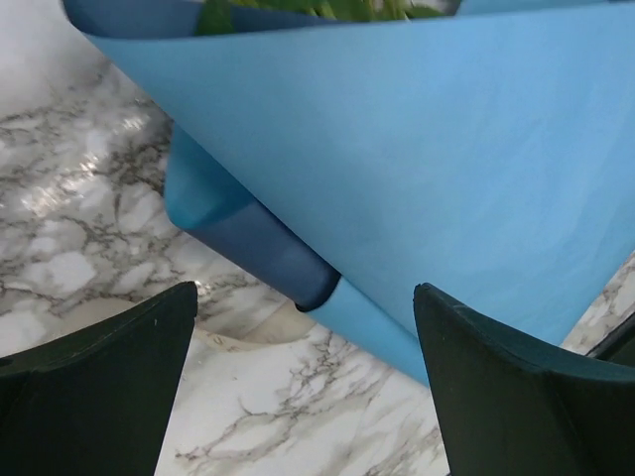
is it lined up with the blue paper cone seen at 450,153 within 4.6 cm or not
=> no
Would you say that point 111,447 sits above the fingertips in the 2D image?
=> no
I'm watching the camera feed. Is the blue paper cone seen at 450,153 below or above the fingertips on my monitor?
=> above
